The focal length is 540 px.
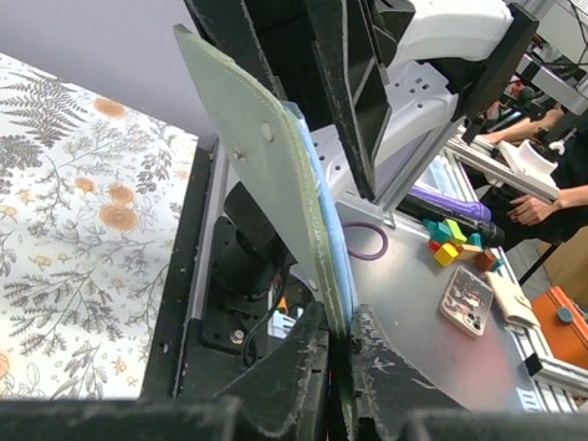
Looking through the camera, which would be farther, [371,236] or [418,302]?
[371,236]

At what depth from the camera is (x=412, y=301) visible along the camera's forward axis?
29.44 inches

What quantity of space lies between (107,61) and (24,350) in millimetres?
463

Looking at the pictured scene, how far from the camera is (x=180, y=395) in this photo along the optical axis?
0.47 metres

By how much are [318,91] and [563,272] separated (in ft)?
10.55

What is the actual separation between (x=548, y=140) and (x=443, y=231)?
68.8cm

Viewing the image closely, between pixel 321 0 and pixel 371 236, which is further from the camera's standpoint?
pixel 371 236

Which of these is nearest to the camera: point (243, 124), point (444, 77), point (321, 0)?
point (243, 124)

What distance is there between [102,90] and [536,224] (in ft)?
4.01

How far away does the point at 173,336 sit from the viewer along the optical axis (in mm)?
525

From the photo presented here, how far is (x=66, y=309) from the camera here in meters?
0.49

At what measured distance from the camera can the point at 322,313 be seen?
12.8 centimetres

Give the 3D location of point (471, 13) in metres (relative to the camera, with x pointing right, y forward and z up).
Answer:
(0.148, 0.438, 0.172)

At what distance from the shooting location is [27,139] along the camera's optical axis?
2.073 ft

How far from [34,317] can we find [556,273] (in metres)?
3.18

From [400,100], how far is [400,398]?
491 millimetres

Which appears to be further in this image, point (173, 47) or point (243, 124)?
point (173, 47)

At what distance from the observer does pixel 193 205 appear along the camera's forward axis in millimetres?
684

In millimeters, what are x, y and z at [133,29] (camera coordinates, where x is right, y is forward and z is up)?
(-211, 748, 254)

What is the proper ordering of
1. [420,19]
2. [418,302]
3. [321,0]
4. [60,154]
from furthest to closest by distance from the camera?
[418,302] > [60,154] > [420,19] > [321,0]

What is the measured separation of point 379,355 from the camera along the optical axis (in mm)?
100

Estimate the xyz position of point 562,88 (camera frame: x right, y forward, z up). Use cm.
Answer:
(44.5, 85.3, 21.9)

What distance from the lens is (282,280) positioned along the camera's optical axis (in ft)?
2.06
